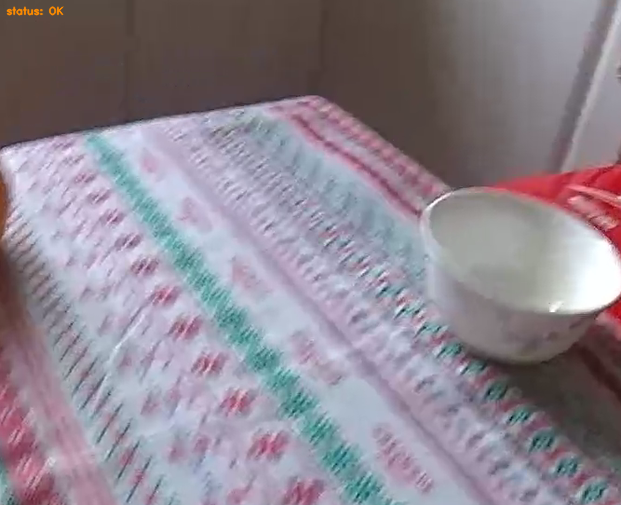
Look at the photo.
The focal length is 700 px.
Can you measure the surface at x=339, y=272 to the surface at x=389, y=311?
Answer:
Just about 4.1 cm.
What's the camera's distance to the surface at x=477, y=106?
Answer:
I'd say 101.4 cm.
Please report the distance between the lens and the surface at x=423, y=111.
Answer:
Roughly 111.5 cm.
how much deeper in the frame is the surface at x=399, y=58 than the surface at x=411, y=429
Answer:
The surface at x=399, y=58 sits 81.8 cm further back.
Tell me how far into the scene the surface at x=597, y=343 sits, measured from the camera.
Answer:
The surface at x=597, y=343 sits about 37.7 cm away.
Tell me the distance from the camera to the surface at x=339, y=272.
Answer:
I'd say 40.2 cm.
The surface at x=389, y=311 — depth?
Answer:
Around 37.9 cm.
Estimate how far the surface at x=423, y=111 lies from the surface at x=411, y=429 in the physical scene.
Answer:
~87.5 cm
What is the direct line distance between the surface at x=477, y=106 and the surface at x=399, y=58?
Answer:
About 18.4 cm apart.
